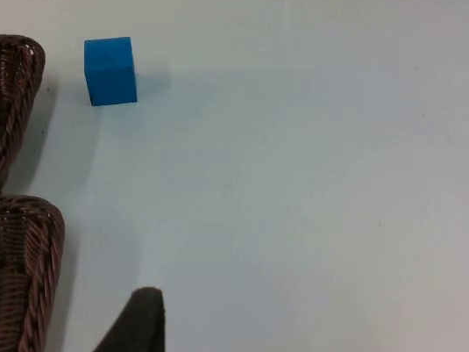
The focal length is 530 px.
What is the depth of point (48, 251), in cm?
37.2
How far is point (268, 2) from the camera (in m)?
0.69
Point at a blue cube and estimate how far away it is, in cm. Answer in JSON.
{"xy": [110, 71], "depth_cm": 53.9}
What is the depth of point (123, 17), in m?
0.68
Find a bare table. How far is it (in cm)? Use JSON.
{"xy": [302, 173], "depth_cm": 50.1}
